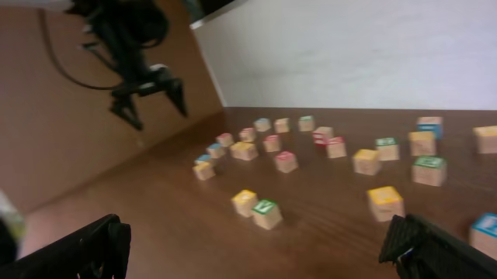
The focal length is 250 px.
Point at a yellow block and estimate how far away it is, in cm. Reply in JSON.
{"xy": [384, 194], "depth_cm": 33.2}
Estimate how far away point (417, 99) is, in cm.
57.8
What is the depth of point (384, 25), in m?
0.555
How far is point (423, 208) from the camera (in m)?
0.330
